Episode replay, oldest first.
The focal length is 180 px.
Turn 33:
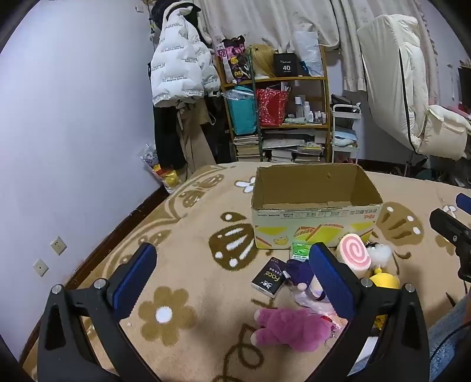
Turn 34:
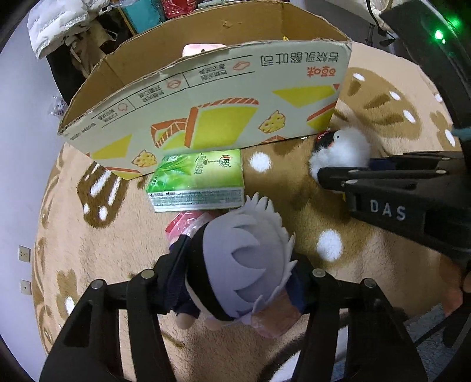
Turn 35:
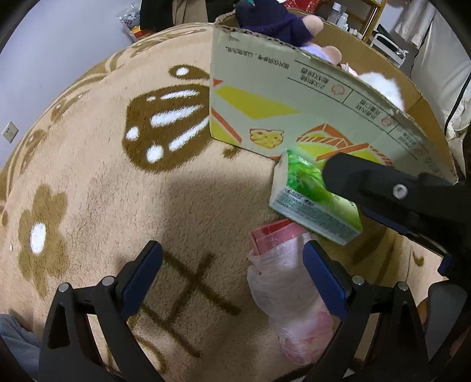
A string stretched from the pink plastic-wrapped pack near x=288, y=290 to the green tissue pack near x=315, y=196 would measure 3 in.
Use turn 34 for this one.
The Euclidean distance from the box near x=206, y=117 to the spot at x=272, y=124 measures 2 in.
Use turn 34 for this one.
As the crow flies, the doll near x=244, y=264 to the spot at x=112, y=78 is 10 in.
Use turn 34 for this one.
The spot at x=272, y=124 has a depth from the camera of 6 in.
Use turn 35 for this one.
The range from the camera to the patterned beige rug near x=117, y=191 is 6 in.
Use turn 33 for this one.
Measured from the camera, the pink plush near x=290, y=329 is 7 in away.
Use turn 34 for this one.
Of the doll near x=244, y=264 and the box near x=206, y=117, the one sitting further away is the box.
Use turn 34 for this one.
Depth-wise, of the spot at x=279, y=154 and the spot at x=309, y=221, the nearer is the spot at x=309, y=221.
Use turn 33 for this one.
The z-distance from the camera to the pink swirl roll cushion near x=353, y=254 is 10 in.
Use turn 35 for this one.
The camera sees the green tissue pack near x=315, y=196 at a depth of 4 in.
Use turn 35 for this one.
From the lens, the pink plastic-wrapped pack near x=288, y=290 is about 4 in away.
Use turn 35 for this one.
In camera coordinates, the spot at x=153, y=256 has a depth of 4 in.
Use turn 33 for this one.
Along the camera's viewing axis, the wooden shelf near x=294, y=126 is 43 in out.
